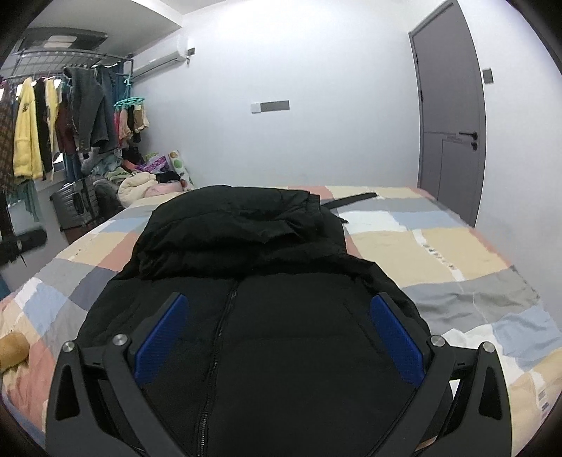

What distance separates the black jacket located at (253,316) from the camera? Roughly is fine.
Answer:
282 mm
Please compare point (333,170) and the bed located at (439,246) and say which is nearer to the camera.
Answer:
the bed located at (439,246)
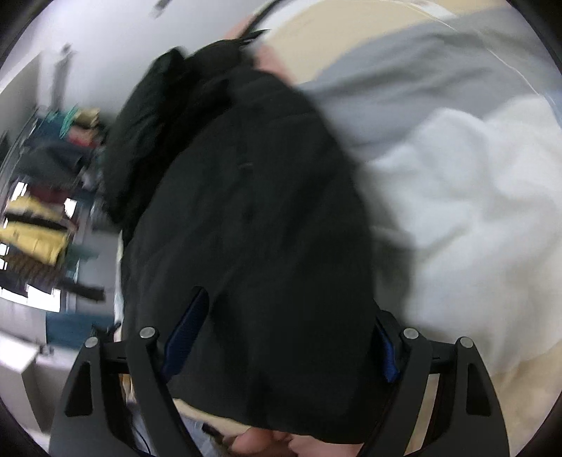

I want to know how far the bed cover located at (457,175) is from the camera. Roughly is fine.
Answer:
79 mm
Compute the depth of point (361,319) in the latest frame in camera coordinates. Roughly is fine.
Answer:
82 mm
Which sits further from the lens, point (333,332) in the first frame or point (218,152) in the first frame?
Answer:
point (218,152) in the first frame
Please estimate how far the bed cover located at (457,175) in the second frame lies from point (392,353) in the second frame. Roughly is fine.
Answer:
90 mm
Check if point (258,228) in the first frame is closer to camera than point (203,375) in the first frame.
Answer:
no
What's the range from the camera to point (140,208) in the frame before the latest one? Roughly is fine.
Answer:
1035 mm
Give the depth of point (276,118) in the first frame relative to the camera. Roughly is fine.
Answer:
1751 mm
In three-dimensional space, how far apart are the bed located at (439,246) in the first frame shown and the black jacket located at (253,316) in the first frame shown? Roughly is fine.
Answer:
516 mm
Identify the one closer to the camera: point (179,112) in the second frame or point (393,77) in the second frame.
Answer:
point (393,77) in the second frame
